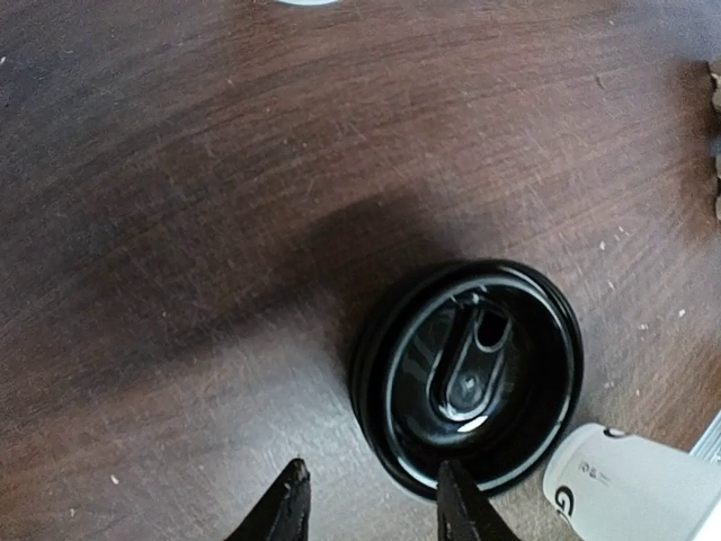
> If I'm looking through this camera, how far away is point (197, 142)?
Around 12.9 cm.
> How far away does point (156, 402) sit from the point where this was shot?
13.4 cm, roughly.
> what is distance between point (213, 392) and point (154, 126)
approx 10.9 cm
